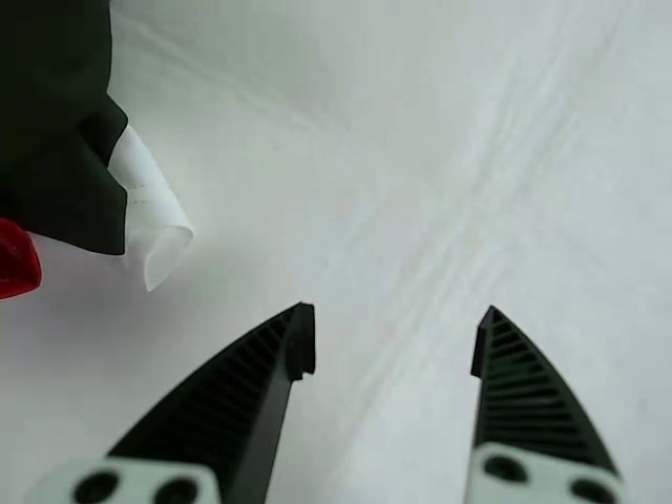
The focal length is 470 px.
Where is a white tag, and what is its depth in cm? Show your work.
Location: (148, 215)
Edge pixels: (110, 162), (172, 269)
Apparent size = sqrt((172 - 110)^2 + (269 - 162)^2) = 124 px
Real size: about 4.8 cm
Depth = focal length * real size / apparent size = 470 * 4.8 / 124 = 18.2 cm
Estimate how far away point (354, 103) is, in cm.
19.5
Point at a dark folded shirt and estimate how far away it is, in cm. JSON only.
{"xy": [53, 117], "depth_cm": 15.8}
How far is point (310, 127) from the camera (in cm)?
19.8
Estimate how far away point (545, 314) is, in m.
0.215
